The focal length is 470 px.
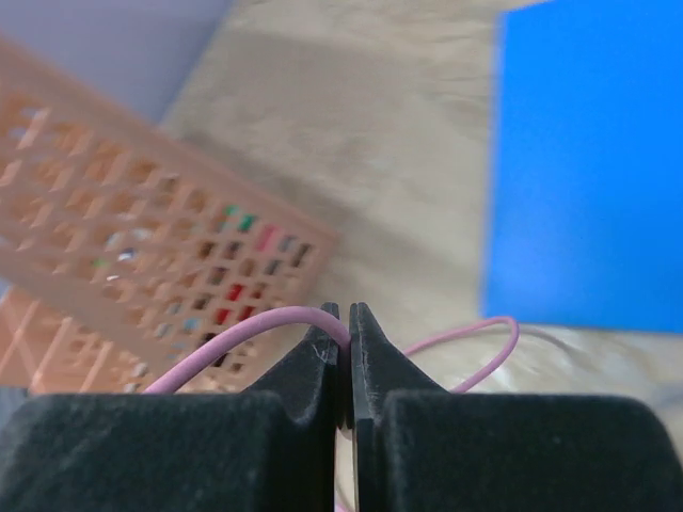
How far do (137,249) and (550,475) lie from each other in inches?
11.00

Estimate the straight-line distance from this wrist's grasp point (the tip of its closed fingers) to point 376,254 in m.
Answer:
0.214

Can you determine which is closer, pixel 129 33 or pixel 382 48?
pixel 382 48

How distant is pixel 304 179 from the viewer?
1.424 ft

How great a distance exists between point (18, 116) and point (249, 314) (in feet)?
0.644

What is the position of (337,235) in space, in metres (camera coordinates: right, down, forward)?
(-0.003, -0.017, 0.384)

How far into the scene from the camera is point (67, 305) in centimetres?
25.9

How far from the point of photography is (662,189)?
0.253m

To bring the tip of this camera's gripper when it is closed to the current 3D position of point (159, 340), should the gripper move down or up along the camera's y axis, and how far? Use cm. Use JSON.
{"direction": "down", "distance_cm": 3.9}

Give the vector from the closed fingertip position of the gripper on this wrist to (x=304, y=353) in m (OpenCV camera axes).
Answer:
(-0.009, 0.003, -0.049)

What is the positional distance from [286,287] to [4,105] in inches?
8.54

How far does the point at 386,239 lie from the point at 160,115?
0.500m

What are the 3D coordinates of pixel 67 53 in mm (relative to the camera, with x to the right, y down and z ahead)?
(-348, -257, 593)

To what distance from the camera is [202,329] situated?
1.083 ft

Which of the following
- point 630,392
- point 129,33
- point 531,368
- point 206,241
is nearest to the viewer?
point 630,392

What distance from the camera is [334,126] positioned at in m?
0.433

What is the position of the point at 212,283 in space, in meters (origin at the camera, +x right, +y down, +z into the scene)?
(-0.089, 0.019, 0.323)

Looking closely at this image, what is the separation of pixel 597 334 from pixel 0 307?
60.3 cm

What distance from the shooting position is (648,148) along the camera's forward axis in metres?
0.262

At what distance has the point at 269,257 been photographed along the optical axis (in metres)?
0.345

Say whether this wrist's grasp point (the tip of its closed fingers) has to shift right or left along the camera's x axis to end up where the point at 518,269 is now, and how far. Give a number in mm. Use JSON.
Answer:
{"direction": "right", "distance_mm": 110}

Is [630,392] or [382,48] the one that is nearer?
[630,392]

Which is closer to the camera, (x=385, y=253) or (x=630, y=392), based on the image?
(x=630, y=392)

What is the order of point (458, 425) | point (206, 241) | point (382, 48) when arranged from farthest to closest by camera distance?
point (382, 48) → point (206, 241) → point (458, 425)

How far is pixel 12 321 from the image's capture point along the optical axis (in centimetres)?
52.5

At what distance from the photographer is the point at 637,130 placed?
268 mm

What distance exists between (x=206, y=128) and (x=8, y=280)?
36.7 centimetres
